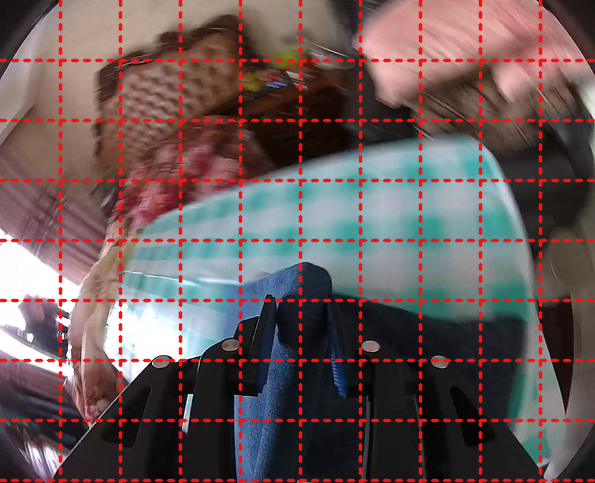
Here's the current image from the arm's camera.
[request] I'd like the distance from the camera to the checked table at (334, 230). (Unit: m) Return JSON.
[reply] {"estimate_m": 0.372}
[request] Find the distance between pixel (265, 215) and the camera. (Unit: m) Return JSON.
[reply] {"estimate_m": 0.472}
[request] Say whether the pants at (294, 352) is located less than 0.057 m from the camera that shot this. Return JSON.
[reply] {"estimate": false}
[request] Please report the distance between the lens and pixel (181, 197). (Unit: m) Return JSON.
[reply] {"estimate_m": 0.984}
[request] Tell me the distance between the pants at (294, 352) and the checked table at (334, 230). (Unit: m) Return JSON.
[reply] {"estimate_m": 0.287}
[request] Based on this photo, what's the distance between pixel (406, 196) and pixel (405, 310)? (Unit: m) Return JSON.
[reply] {"estimate_m": 0.184}
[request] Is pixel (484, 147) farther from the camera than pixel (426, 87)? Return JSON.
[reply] {"estimate": false}
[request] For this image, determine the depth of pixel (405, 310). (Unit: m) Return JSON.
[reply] {"estimate_m": 0.253}
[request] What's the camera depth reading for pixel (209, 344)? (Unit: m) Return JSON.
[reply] {"estimate_m": 0.377}
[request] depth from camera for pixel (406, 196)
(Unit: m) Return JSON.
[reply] {"estimate_m": 0.334}
